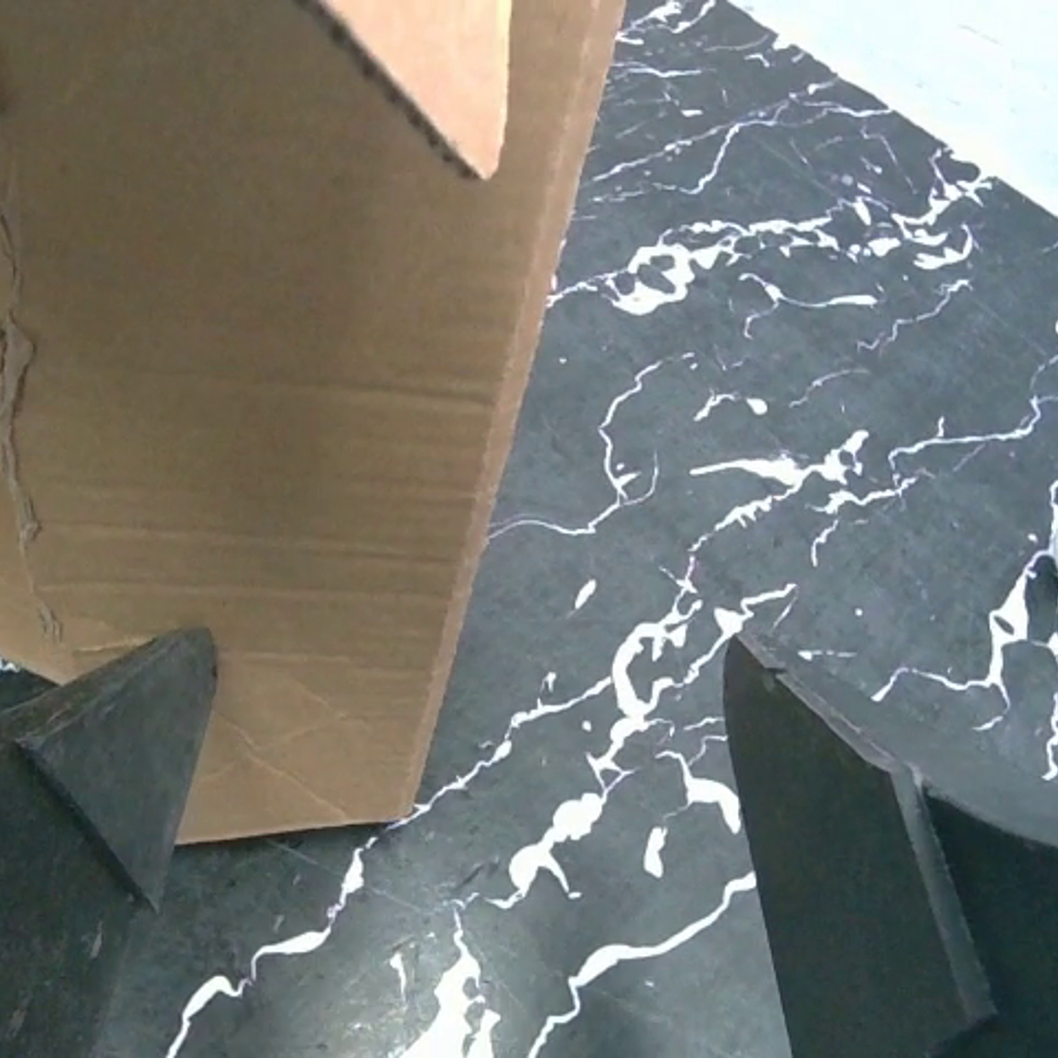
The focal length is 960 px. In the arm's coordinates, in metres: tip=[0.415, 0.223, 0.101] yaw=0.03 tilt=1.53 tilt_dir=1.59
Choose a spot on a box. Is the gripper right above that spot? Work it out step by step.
Box: at (65, 276)
Where the gripper would land: (460, 651)
Gap right in the image ~ -0.052 m
Gap up in the image ~ 0.013 m
Image right, in the arm's axes = (cos(yaw), sin(yaw)) = (cos(0.03), sin(0.03)) = (1.000, 0.030)
Image up, in the arm's axes = (-sin(yaw), cos(yaw)) = (-0.030, 1.000)
Move = gap right * image right + gap up * image up = -0.052 * (1.000, 0.030) + 0.013 * (-0.030, 1.000) = (-0.052, 0.011) m
Target = tip + move = (0.415, 0.223) + (-0.052, 0.011) = (0.363, 0.234) m
Length of the move = sqrt((-0.052)**2 + 0.011**2) = 0.053 m
Lined up (within 0.02 m)? 0.053 >= 0.02, so no
